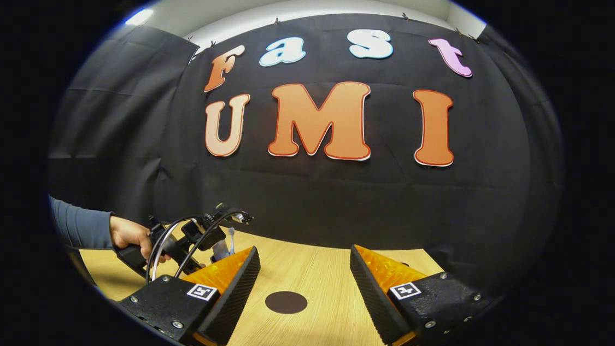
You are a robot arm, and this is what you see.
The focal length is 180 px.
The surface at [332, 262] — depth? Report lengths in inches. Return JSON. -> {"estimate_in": 19.4}
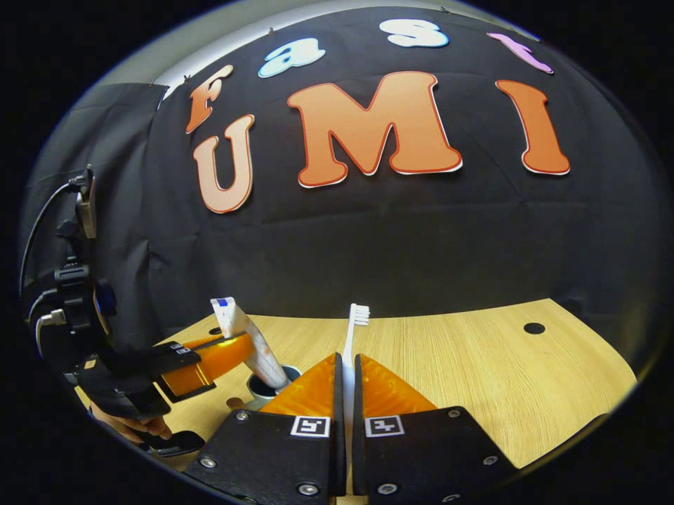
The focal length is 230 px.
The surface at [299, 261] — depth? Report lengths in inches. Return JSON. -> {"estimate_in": 22.4}
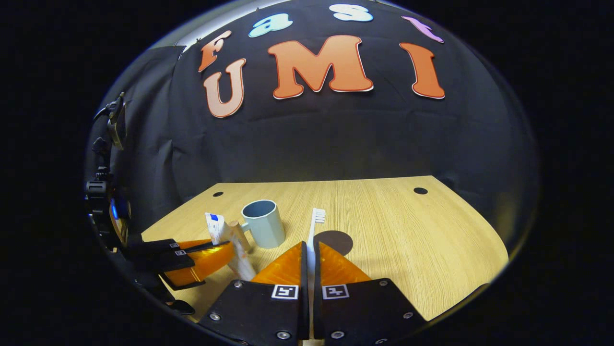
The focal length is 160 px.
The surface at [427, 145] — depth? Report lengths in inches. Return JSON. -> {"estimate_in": 17.3}
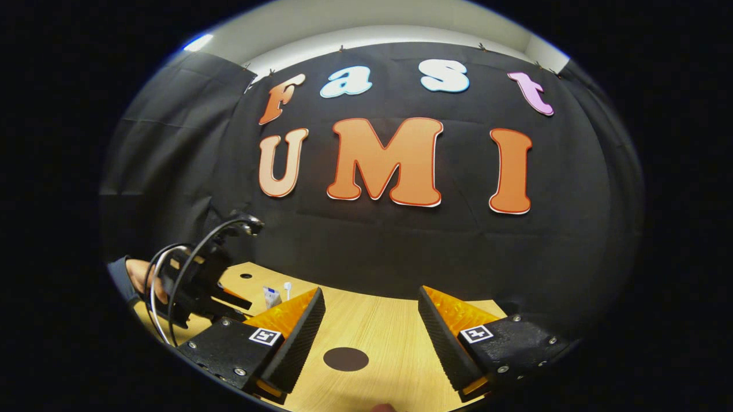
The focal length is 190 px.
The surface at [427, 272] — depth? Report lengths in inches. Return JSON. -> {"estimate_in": 20.2}
